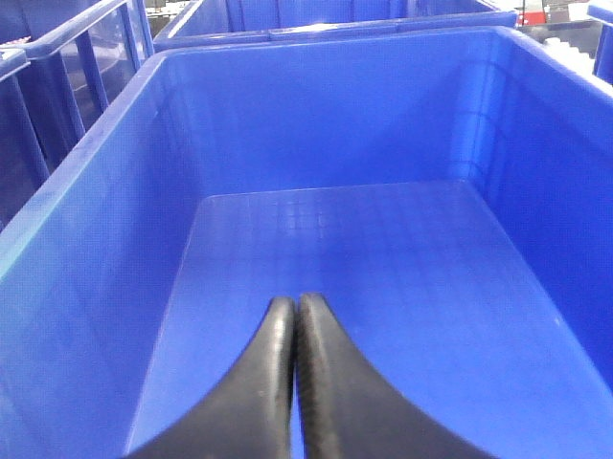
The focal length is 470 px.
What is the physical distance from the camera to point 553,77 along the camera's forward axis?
342 mm

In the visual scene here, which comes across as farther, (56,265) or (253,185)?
(253,185)

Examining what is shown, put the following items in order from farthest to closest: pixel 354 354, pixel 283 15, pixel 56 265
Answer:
1. pixel 283 15
2. pixel 56 265
3. pixel 354 354

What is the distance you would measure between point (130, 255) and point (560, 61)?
1.089ft

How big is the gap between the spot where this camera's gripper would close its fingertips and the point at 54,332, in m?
0.152

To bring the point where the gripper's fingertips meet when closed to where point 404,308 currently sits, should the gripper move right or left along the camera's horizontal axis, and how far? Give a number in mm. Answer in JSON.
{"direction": "right", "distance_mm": 85}

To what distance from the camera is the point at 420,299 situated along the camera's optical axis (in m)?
0.379

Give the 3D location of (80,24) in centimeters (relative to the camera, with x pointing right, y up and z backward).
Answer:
(-26.5, 22.7, -58.8)

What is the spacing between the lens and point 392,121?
489mm

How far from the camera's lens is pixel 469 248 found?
0.424m

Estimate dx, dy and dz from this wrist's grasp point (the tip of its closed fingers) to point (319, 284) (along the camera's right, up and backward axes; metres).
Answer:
(0.020, -0.037, -0.293)

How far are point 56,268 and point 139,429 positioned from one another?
0.131 meters

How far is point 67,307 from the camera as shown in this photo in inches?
9.18

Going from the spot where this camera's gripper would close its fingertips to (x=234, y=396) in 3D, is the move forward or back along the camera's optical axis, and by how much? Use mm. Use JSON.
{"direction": "back", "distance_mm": 44}

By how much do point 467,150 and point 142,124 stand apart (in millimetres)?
323

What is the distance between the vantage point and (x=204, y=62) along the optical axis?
44.3 centimetres

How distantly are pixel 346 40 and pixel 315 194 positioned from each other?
167 mm

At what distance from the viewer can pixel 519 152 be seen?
1.324ft

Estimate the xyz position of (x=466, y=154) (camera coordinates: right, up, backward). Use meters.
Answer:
(0.179, 0.057, -0.499)

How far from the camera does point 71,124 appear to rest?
600 millimetres

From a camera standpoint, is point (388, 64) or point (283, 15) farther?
point (283, 15)

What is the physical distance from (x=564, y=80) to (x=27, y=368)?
1.176ft

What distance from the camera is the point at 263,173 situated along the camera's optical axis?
50.1 centimetres

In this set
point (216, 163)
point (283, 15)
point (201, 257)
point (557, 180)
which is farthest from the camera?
point (283, 15)

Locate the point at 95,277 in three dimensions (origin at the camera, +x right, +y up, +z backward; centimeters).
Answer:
(-11.1, -3.9, -26.3)

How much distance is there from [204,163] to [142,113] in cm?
14.5

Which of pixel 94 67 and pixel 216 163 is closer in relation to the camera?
pixel 216 163
